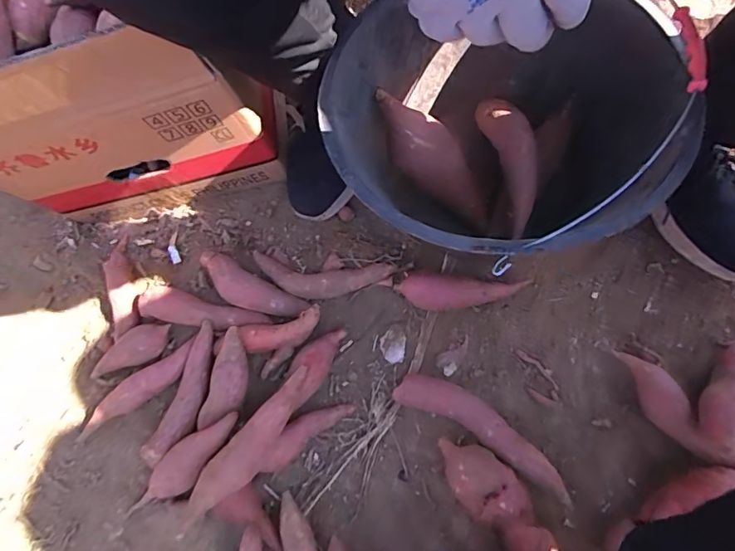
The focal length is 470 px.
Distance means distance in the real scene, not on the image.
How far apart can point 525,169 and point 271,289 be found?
11.65 inches

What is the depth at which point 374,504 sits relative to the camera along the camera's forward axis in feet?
1.579

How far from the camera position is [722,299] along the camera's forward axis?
0.506 metres

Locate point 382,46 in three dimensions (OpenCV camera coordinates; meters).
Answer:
(0.015, -0.232, 0.476)

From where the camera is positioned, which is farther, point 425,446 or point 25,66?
point 425,446

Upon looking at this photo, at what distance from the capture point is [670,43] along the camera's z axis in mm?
416

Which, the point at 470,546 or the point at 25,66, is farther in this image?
the point at 470,546

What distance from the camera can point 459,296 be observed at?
1.638ft

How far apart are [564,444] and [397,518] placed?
0.604ft

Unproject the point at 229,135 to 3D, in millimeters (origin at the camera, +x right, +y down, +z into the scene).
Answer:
(-141, -143, 483)

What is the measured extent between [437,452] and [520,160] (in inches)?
12.19

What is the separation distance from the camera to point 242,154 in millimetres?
521

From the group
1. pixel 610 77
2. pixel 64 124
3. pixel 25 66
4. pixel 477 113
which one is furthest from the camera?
pixel 477 113

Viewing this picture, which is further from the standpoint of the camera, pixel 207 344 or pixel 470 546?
pixel 207 344

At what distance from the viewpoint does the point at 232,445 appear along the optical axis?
0.440m

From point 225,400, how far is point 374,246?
0.235 meters

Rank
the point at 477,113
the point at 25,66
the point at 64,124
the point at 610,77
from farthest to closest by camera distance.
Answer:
1. the point at 477,113
2. the point at 610,77
3. the point at 64,124
4. the point at 25,66

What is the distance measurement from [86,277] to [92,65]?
31.3 cm

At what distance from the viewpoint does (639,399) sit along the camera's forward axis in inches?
17.99

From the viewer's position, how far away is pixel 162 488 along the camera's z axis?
18.21 inches

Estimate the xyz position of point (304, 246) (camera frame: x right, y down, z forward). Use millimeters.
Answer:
(-76, -36, 570)

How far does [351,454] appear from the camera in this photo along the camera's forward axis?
0.485 metres

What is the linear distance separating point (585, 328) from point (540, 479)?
0.561 feet
